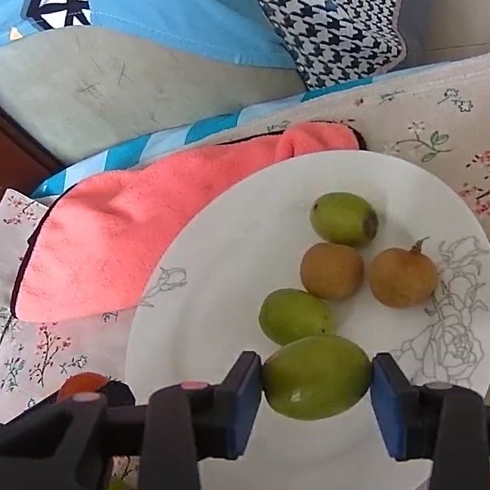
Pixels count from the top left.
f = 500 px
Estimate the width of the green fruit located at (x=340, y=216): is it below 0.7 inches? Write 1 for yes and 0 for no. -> 0
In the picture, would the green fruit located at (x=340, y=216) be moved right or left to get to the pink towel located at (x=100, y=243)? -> left
